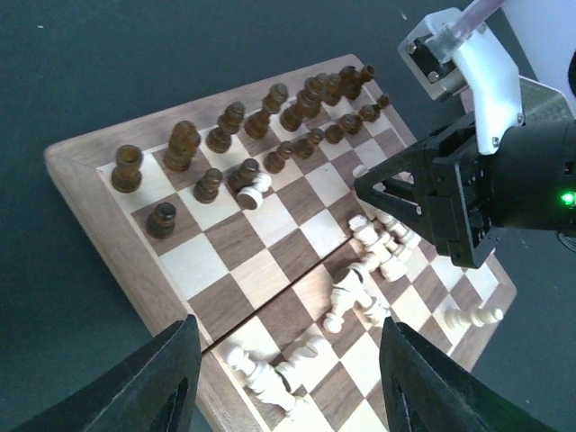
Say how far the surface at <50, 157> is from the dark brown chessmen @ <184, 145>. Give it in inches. Approximately 2.9 inches.
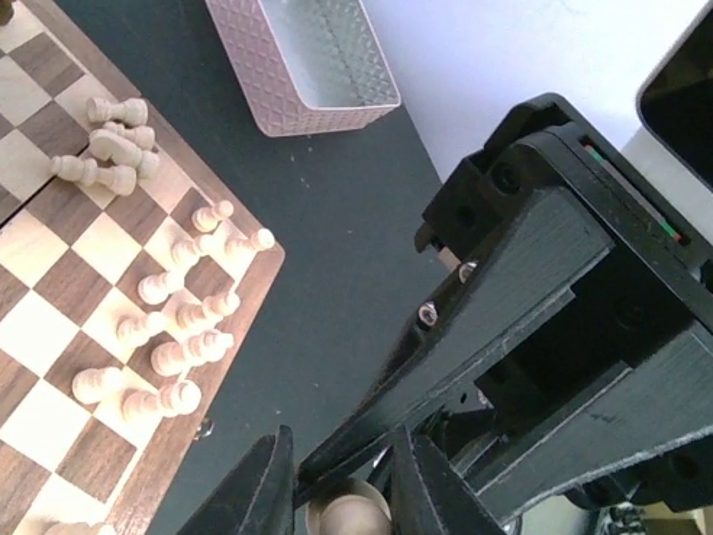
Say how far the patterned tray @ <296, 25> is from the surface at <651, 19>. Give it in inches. Approximately 14.6 inches.
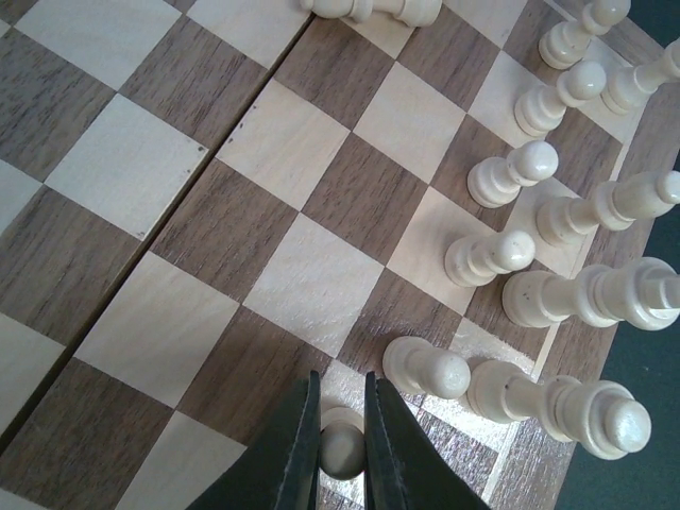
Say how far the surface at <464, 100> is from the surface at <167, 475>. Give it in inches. Approximately 5.6 inches.
